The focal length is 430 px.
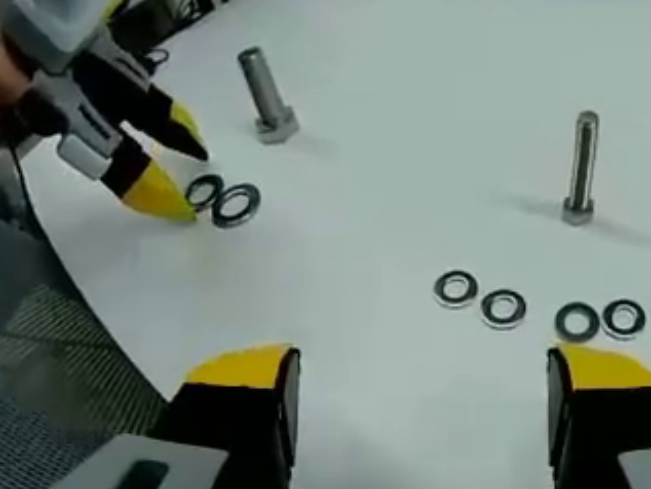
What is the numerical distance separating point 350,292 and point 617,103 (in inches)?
8.30

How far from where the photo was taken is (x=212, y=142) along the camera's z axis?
1.122 ft

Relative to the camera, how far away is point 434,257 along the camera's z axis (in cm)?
20.5

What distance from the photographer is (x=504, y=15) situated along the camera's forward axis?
0.35 m

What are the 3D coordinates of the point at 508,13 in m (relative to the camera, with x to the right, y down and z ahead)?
(0.173, -0.221, 0.348)

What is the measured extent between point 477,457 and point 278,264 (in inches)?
5.54

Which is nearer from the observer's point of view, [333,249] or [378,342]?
[378,342]

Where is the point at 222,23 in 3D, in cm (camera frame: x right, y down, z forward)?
(-16.5, -31.7, 57.5)

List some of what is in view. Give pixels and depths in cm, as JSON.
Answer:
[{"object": "slim bolt", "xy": [582, 167], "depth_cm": 16.4}]

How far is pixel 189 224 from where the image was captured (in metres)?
0.28

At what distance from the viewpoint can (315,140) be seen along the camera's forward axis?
0.30 metres

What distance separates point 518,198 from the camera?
210 mm

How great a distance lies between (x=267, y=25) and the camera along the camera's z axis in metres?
0.50

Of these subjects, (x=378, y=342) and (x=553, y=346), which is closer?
(x=553, y=346)

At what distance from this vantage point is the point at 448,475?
141 mm

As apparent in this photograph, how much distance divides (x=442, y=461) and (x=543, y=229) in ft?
0.39

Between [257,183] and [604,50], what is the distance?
290 millimetres

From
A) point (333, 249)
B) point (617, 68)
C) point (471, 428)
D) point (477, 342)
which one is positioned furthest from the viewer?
point (617, 68)
